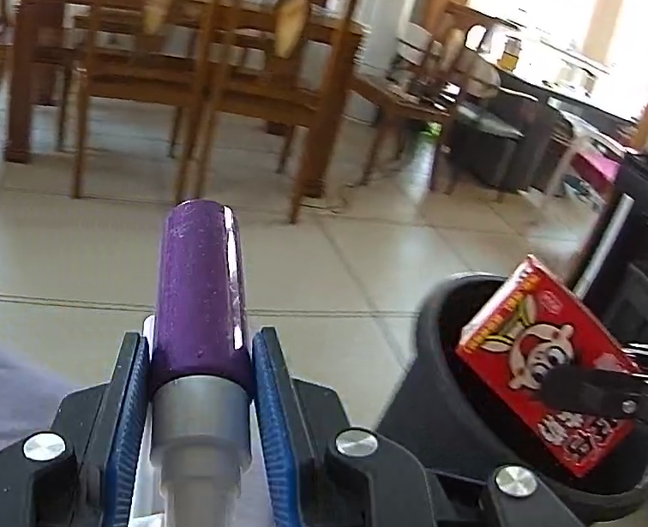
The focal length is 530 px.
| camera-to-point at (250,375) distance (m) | 0.11 |
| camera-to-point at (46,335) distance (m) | 1.16 |
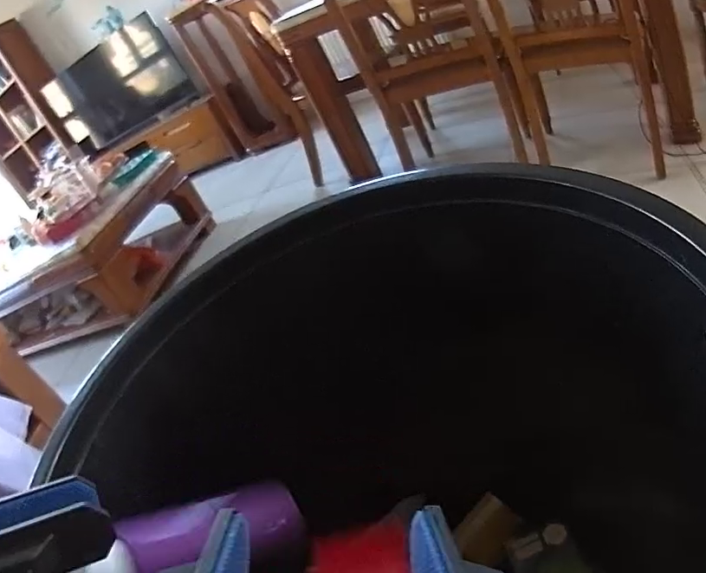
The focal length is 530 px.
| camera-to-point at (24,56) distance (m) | 3.50 |
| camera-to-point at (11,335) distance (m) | 2.44 |
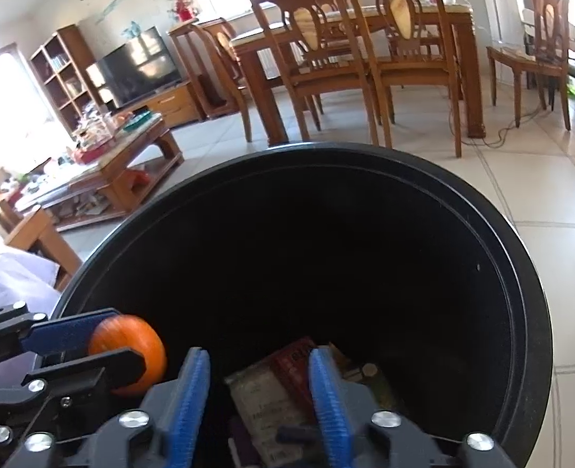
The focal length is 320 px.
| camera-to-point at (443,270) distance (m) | 0.19 |
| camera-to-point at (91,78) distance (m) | 3.28 |
